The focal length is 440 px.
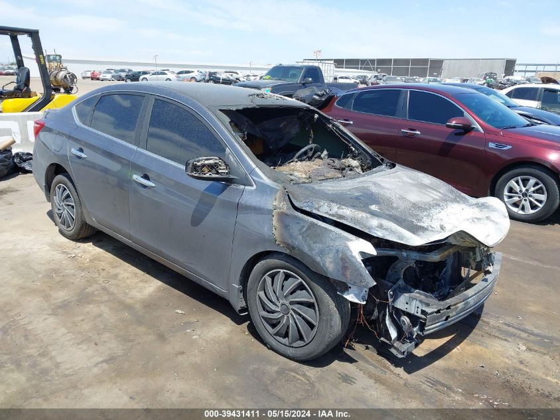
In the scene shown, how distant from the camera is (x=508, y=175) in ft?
20.0

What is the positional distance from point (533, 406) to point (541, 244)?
10.7ft

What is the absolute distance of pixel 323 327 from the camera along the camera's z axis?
2803 millimetres

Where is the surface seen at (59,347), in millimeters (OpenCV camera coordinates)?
(-1551, 965, 3101)

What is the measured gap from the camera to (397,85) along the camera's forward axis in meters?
7.17

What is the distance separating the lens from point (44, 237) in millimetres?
4963

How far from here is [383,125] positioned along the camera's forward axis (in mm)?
7014

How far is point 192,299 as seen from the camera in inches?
150

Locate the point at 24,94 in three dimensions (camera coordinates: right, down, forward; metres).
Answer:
(-4.83, -2.18, 8.34)

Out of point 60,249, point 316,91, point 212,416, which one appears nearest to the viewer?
point 212,416

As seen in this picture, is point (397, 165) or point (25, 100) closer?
point (397, 165)

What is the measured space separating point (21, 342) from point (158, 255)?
1138mm

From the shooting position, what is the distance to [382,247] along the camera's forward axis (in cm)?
299

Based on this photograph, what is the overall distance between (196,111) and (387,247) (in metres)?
1.77

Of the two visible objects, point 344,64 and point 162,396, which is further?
point 344,64

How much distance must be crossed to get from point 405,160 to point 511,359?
4.01 m

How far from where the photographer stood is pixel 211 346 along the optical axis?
3194mm

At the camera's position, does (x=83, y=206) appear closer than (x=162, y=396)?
No

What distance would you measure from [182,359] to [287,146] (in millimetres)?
2364

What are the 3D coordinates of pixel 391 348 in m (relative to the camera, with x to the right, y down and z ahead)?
(0.72, 0.89, 2.84)

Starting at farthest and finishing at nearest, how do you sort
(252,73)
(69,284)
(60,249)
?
(252,73) > (60,249) > (69,284)

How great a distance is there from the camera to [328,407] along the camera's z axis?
8.69 feet

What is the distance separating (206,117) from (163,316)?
5.32 feet
